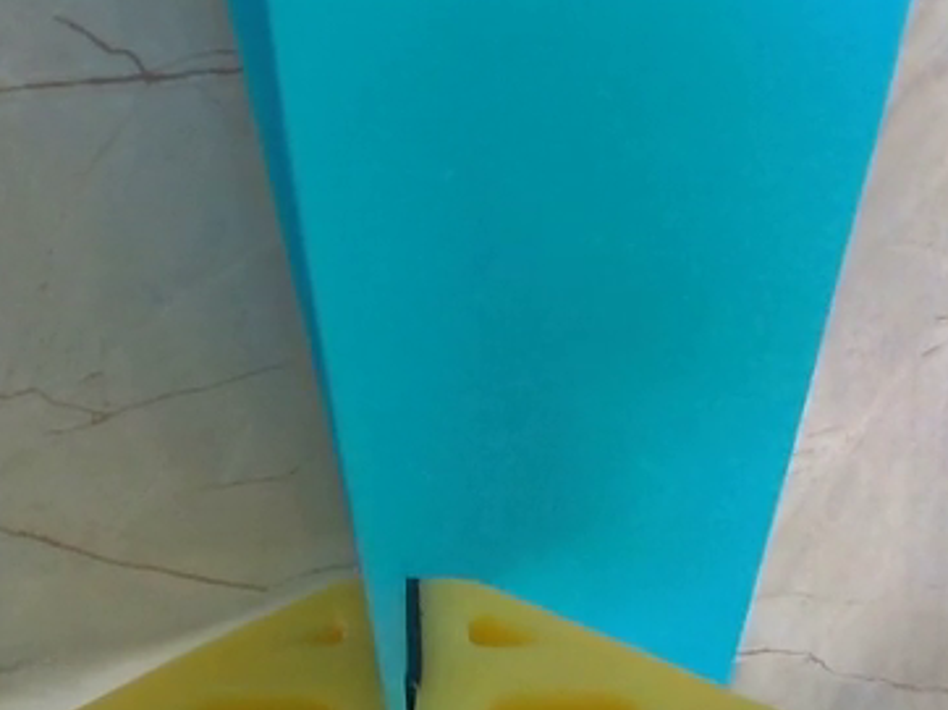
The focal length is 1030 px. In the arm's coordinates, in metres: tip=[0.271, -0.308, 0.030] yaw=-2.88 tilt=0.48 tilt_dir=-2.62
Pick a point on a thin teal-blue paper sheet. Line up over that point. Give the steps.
Thin teal-blue paper sheet: pixel (574, 218)
Where the gripper would land: (360, 570)
Error right in the picture ≈ 0.022 m
Error up in the picture ≈ 0.035 m
Picture right, in the arm's axes = (cos(yaw), sin(yaw)) = (cos(-2.88), sin(-2.88)) = (-0.966, -0.259)
Picture up, in the arm's axes = (-sin(yaw), cos(yaw)) = (0.259, -0.966)
Move = error right × picture right + error up × picture up = 0.022 × (-0.966, -0.259) + 0.035 × (0.259, -0.966) = (-0.012, -0.040) m
New position = tip + move = (0.271, -0.308) + (-0.012, -0.040) = (0.259, -0.348) m
Distance to move = √((-0.012)² + (-0.040)²) = 0.042 m
Lined up before the move (within 0.02 m)? 0.042 ≥ 0.02, so no
